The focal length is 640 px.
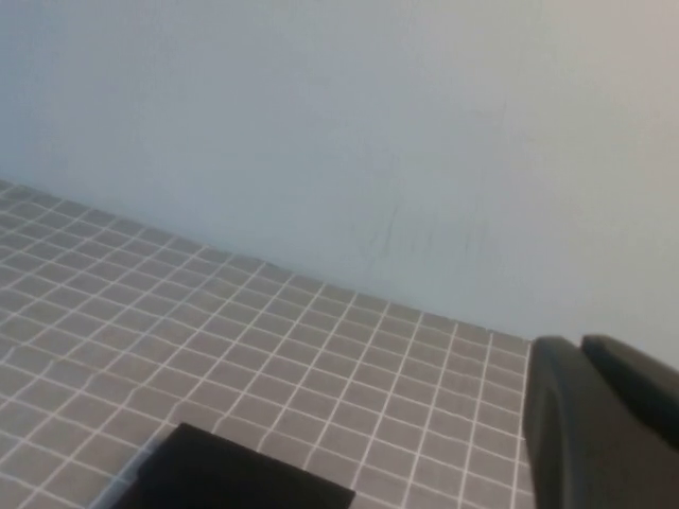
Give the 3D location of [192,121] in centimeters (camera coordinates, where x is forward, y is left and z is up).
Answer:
(80.3, 18.0, 18.3)

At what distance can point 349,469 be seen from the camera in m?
0.558

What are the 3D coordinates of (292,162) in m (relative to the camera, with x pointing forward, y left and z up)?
(0.779, 0.055, 0.128)

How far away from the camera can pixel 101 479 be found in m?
0.514

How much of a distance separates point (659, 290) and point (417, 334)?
26.5cm

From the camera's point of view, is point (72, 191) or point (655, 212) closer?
point (655, 212)

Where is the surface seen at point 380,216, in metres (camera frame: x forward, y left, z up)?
(0.769, -0.051, 0.062)

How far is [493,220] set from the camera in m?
0.722

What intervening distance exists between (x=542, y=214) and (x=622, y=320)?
6.18 inches

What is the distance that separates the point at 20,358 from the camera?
24.61 inches

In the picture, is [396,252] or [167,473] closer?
[167,473]

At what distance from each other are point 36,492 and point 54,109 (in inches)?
21.94

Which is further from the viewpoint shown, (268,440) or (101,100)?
(101,100)

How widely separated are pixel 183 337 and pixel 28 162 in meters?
0.430

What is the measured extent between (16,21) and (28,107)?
113 millimetres

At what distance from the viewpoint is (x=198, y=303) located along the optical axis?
74.8 centimetres

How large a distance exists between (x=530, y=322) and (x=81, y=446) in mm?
506

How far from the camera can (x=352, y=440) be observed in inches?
23.19

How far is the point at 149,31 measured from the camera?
76.6 centimetres

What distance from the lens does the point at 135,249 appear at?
0.838 m

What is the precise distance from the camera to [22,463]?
0.518m
